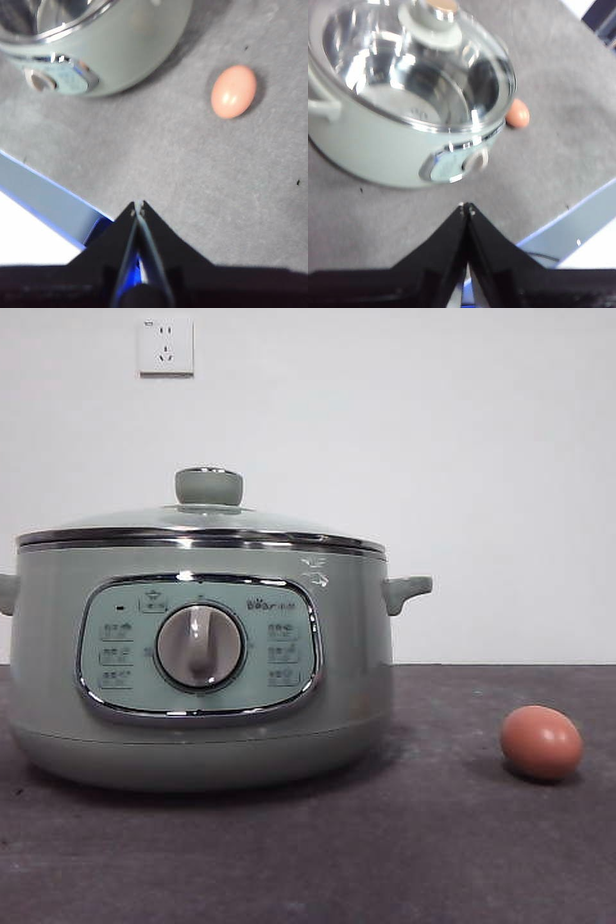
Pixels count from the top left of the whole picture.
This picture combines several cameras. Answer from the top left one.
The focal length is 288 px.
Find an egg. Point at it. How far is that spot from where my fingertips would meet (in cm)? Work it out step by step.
Where the fingertips would meet: pixel (138, 208), depth ≈ 13.4 cm
Egg: pixel (234, 92), depth ≈ 30.1 cm
Forward = object depth − fingertip depth = 30.1 − 13.4 = 16.7 cm
Right of the fingertips ≈ 10.0 cm
Down from the fingertips ≈ -8.9 cm
Total distance = √(forward² + right² + down²) = √(16.7² + 10.0² + (-8.9)²) = 21.4 cm
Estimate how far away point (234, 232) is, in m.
0.298
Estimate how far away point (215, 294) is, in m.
0.053
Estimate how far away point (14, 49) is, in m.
0.295
